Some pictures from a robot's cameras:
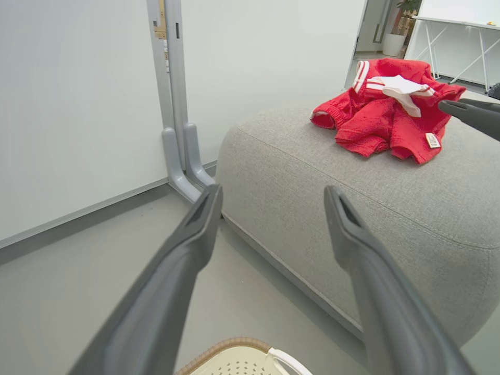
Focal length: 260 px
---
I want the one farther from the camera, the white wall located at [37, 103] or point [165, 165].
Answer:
point [165, 165]
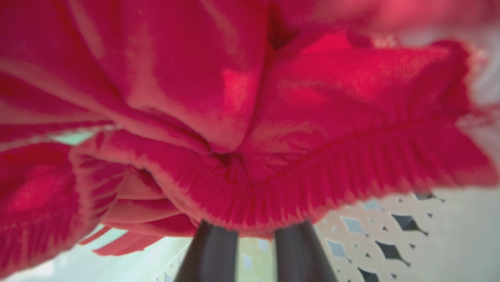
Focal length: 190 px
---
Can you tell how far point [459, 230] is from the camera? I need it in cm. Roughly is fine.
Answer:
about 6 centimeters
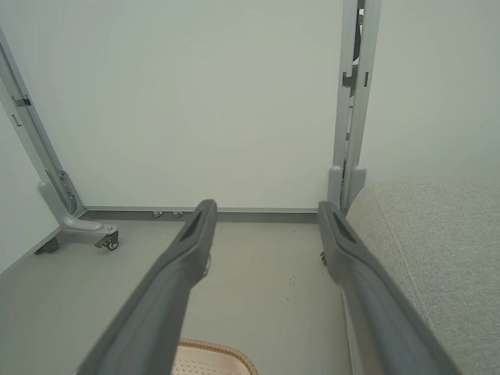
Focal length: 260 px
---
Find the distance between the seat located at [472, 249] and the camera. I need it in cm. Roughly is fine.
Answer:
about 29 centimeters
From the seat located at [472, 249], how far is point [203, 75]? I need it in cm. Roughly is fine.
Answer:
about 69 centimeters
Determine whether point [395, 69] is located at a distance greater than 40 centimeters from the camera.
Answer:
yes
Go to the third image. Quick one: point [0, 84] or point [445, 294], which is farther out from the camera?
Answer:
point [0, 84]
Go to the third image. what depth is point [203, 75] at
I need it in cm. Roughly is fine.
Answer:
about 71 centimeters
